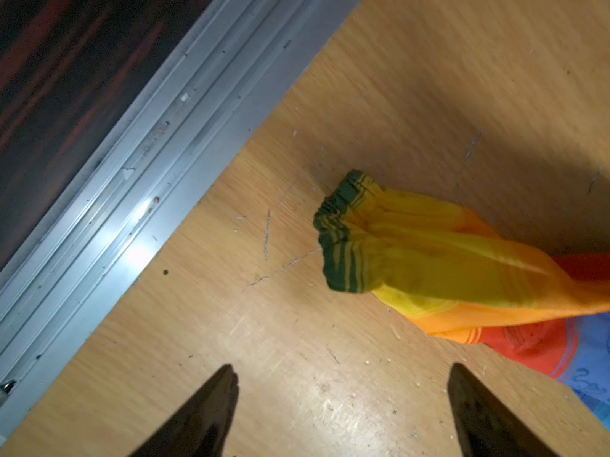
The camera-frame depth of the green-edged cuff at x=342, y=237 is 12.6 cm.
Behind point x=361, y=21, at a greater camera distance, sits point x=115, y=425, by 2.8 cm.
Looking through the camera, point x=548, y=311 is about 11.5 cm away.
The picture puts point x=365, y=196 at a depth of 14.1 cm.
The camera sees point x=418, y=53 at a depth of 14.3 cm.
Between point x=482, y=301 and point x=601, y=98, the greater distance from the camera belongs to point x=601, y=98.
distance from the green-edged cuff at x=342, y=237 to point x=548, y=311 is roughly 10.9 cm
